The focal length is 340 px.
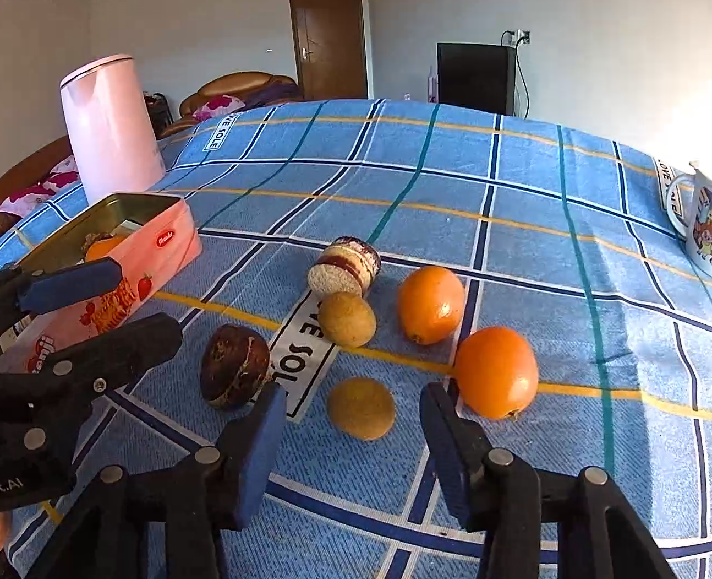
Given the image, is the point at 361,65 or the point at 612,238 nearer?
the point at 612,238

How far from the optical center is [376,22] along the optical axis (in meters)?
3.023

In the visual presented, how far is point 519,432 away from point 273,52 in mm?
4409

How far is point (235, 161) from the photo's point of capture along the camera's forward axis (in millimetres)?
407

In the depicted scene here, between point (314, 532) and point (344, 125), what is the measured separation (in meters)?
0.408

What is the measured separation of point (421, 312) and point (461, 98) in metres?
1.892

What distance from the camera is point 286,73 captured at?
347.6 cm

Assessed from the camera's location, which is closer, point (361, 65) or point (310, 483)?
point (310, 483)

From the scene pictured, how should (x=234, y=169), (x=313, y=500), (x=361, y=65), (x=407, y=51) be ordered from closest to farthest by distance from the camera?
(x=313, y=500)
(x=234, y=169)
(x=407, y=51)
(x=361, y=65)

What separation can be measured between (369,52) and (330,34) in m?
0.548

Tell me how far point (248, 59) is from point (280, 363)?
4.327 m

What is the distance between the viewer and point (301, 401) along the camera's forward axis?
14.5 centimetres

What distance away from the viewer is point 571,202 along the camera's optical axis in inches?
11.10

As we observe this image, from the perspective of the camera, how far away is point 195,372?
0.517 feet

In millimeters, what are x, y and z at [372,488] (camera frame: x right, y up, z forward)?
(7, -75, 112)

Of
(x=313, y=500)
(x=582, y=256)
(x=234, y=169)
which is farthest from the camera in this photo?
(x=234, y=169)

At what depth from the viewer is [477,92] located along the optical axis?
1.447 metres

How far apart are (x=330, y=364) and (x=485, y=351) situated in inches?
2.87

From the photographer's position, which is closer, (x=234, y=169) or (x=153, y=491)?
(x=153, y=491)

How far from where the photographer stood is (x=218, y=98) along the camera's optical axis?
292.5 centimetres

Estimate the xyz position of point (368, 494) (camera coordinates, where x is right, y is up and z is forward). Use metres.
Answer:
(0.005, -0.076, 0.110)

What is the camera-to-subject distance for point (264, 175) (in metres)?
0.365

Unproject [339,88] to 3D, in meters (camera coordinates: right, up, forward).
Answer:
(-0.198, 2.587, 3.802)
